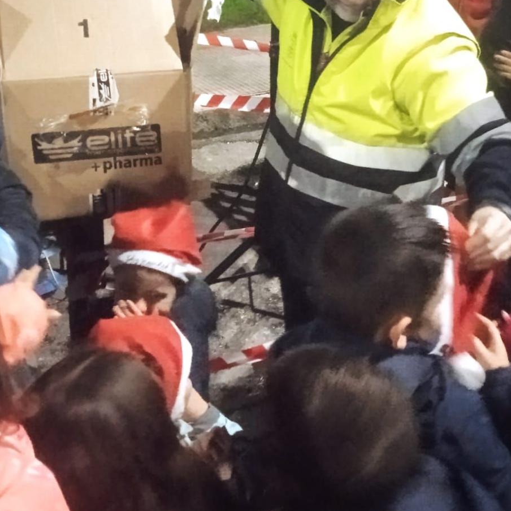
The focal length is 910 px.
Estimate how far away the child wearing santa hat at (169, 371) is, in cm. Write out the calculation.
Opposite edges: (119, 316), (230, 434)
Physical size ≈ 36.8 cm
Apparent size = √((230 − 119)² + (434 − 316)²) = 162 px
Depth = focal length × physical size / apparent size = 910 × 36.8 / 162 = 206.7 cm
